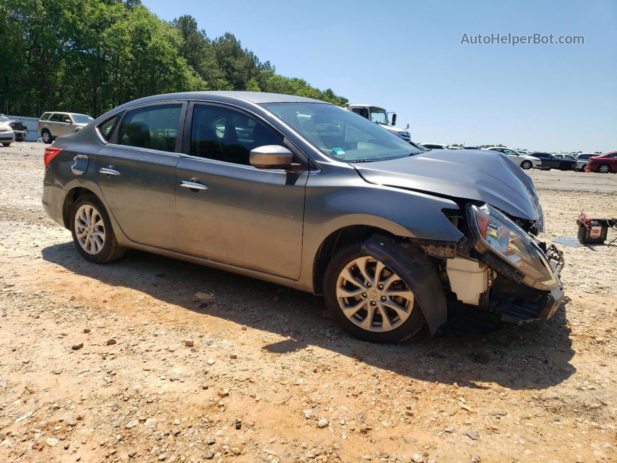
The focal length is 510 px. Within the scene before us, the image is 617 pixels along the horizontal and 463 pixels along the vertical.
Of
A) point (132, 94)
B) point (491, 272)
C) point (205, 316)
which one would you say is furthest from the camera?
point (132, 94)

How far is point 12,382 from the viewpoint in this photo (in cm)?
299

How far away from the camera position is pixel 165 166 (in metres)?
4.43

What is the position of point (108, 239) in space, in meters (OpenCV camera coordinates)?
(-1.97, 0.08, 5.03)

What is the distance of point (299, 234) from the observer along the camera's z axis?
369 cm

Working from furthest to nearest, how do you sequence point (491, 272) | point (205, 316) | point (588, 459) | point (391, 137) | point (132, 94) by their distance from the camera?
1. point (132, 94)
2. point (391, 137)
3. point (205, 316)
4. point (491, 272)
5. point (588, 459)

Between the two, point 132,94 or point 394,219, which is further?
point 132,94

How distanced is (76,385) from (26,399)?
257mm

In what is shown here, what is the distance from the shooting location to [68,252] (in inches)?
221

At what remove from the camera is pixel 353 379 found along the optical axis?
3064 mm

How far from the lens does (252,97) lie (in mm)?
4332

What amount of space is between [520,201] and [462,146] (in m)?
49.3

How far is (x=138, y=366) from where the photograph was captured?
320 cm

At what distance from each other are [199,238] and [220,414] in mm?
1867

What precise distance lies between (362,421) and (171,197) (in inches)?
102

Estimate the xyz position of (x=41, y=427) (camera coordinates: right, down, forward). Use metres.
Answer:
(-1.35, 0.99, 2.58)

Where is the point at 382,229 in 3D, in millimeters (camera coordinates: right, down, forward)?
(499, -11, 3422)

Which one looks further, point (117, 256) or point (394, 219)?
point (117, 256)

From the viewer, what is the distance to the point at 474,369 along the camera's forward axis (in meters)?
3.23

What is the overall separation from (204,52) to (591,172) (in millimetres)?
60310

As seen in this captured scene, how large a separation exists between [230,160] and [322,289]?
1292mm

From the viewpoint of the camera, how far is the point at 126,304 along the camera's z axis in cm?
425

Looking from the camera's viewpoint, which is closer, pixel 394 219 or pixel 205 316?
pixel 394 219
